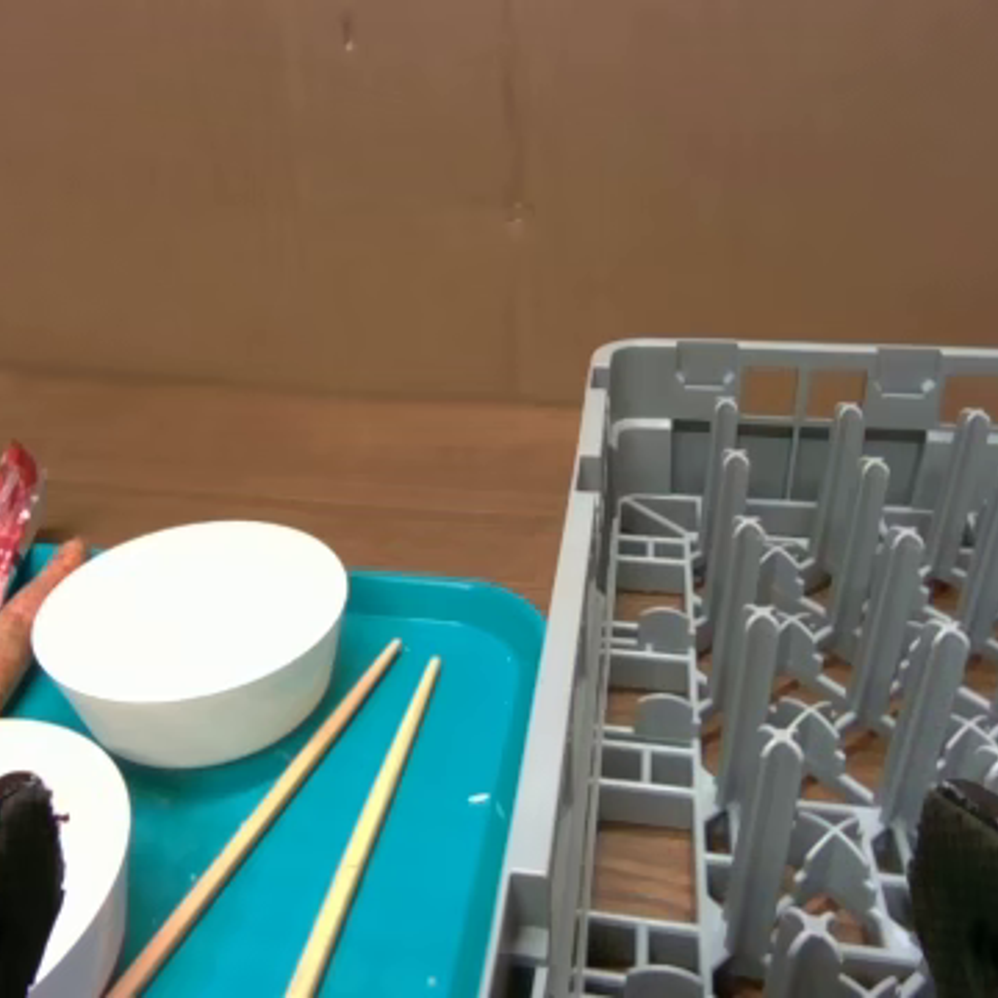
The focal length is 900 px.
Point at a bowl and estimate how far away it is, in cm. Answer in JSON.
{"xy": [187, 627], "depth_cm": 38.6}
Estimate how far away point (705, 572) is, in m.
0.41
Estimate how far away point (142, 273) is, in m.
0.66
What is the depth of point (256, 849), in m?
0.30
